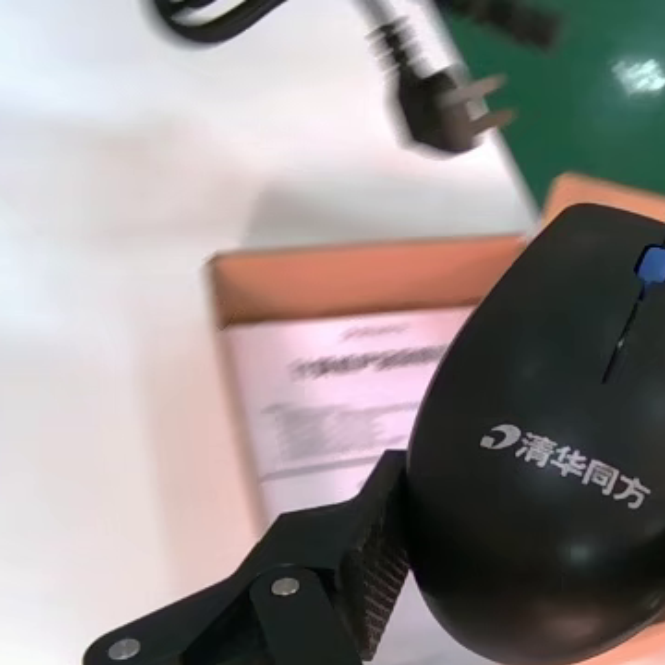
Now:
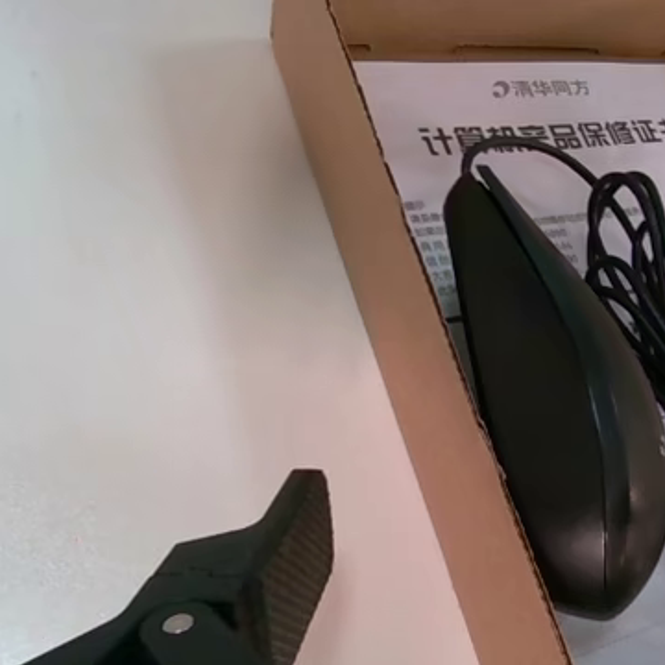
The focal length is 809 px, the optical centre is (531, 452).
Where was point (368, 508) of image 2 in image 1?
hidden
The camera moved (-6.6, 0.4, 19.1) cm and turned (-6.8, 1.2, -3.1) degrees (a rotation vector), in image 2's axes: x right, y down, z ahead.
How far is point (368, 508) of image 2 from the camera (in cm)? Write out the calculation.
In image 1: hidden, so can't triangulate
Depth by eye ~ 20.7 cm
